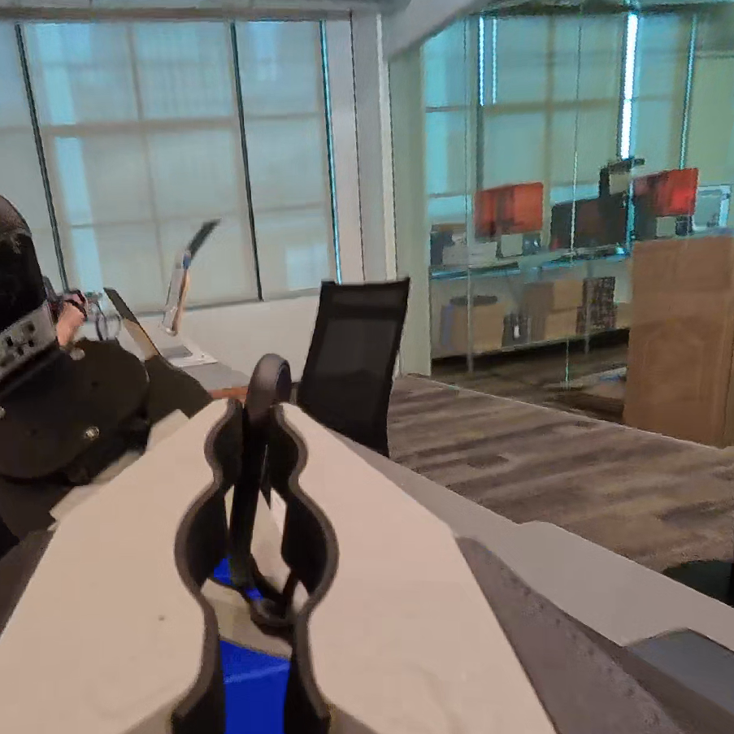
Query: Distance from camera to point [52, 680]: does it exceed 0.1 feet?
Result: yep
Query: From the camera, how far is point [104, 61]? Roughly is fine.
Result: approximately 16 feet
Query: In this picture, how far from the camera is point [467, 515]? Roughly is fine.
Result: approximately 3 feet
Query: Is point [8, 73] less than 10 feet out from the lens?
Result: nope
